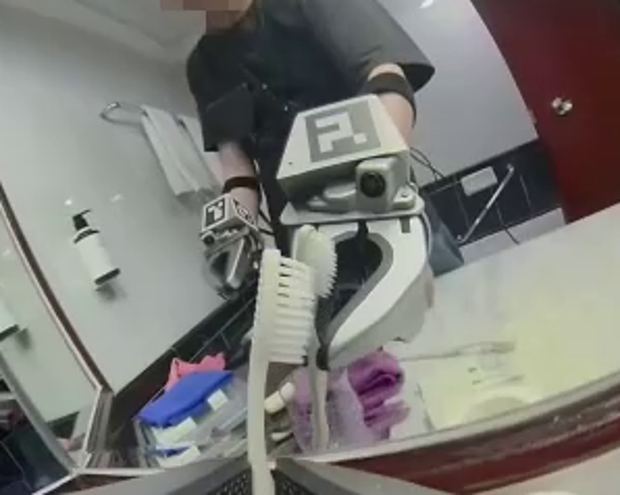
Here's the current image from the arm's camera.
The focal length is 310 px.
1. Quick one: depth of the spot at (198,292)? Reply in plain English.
Measured from the camera, the spot at (198,292) is 98 cm away.
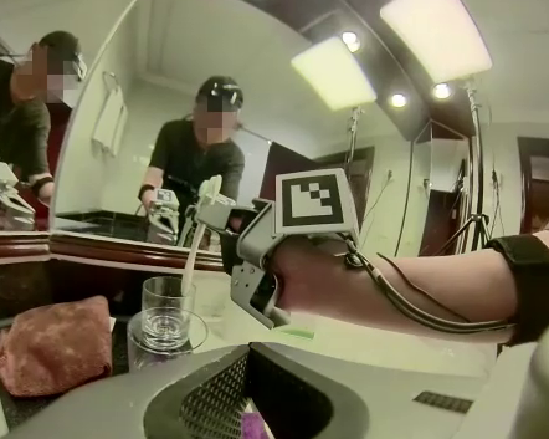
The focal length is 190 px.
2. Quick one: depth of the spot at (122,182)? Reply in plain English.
Measured from the camera, the spot at (122,182) is 125 cm away.
